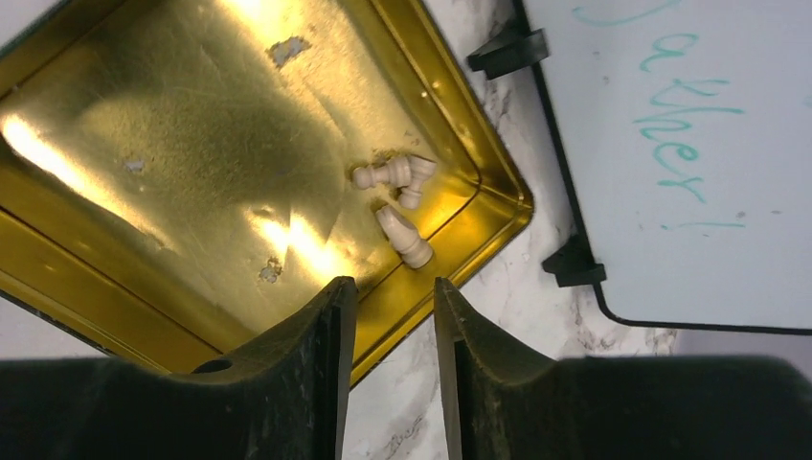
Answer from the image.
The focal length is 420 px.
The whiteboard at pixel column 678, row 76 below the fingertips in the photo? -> No.
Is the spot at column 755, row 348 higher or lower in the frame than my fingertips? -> Lower.
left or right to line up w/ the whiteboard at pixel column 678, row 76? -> Right.
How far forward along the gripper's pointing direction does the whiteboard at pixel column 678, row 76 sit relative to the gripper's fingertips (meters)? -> 0.091 m.
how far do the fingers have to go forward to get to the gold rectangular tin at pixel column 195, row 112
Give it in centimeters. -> 7.1 cm.
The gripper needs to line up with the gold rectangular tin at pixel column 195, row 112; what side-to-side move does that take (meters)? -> 0.085 m to the left.
